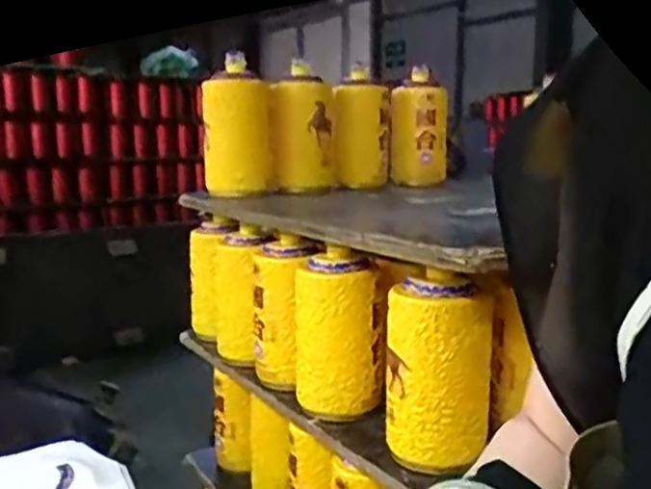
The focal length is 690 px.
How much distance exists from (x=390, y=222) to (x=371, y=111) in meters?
0.185

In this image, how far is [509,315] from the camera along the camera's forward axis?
2.106ft

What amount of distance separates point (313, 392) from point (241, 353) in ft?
0.580

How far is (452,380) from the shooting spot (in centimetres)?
58.1

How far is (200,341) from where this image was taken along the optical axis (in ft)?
3.286

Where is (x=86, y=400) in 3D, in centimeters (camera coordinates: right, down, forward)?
(-76.5, 50.0, 220.2)

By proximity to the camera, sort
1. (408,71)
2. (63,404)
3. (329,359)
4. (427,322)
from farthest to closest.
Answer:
(63,404) > (408,71) > (329,359) > (427,322)

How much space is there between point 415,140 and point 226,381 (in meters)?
0.485

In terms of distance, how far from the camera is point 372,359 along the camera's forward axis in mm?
714

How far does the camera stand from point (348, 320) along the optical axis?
2.272 feet

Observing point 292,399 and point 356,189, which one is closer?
point 292,399

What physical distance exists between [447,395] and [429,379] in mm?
19

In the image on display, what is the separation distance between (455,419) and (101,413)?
1.904 meters

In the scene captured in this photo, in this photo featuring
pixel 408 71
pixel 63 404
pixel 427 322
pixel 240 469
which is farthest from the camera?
pixel 63 404

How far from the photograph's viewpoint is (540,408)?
0.378 m

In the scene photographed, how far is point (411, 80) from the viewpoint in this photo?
1145mm

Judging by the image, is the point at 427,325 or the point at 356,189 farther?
the point at 356,189

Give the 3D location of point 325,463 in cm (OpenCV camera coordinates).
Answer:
(-0.1, 25.3, 79.5)

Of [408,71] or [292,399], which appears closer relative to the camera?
[292,399]

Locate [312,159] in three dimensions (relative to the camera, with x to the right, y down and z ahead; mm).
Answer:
(-19, -126, 1017)

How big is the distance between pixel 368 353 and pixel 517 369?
15.2cm

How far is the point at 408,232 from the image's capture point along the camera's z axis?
1.044m

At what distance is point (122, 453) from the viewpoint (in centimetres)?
228.8
